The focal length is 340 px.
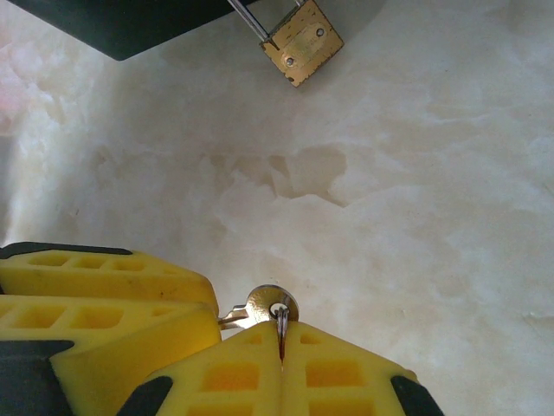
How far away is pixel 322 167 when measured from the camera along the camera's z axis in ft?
0.530

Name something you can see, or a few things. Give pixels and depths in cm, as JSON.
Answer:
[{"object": "silvery key", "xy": [271, 305], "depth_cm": 12.2}, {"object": "brass padlock", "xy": [301, 43], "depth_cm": 14.9}]

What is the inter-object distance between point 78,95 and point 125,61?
0.161 ft

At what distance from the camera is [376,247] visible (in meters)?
0.149

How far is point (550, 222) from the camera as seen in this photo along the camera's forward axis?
0.405 feet

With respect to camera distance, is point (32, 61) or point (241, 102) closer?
point (241, 102)

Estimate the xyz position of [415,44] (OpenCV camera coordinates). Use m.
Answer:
(0.060, -0.073, 0.147)

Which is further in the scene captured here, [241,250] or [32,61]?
[32,61]

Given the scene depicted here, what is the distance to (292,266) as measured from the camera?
0.165 meters

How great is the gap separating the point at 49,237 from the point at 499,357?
10.93 inches

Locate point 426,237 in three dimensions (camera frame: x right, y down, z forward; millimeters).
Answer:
(62, 10, 141)

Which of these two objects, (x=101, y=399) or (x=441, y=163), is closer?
(x=101, y=399)

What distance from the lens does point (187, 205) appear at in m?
0.194

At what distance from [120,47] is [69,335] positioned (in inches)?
7.80

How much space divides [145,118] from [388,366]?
0.654 ft

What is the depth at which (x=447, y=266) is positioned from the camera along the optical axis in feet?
0.448

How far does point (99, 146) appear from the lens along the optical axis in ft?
0.750

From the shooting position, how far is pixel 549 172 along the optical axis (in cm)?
12.4
